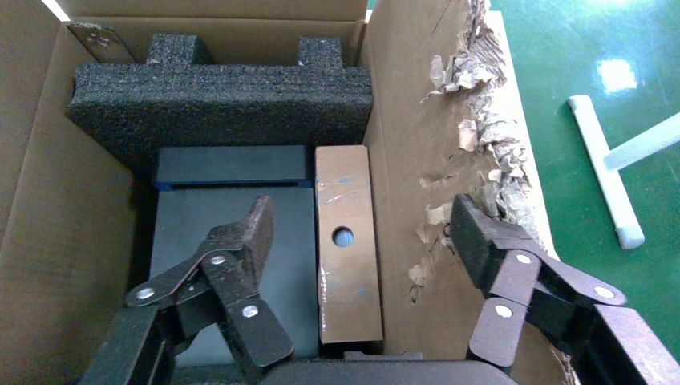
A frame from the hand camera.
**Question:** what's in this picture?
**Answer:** A look down past black gripper fingers into a cardboard box holding a dark foam piece, a flat dark grey item and a narrow brown carton, with a shiny green floor off to the right.

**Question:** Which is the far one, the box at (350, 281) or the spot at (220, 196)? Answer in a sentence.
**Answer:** The spot at (220, 196) is the more distant one.

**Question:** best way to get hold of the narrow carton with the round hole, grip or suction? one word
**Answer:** Grip

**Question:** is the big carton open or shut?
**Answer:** The big carton is open at the top.

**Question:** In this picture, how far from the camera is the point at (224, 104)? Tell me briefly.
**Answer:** 12.4 inches or so.

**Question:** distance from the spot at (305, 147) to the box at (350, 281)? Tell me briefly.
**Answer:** Roughly 6.1 inches.

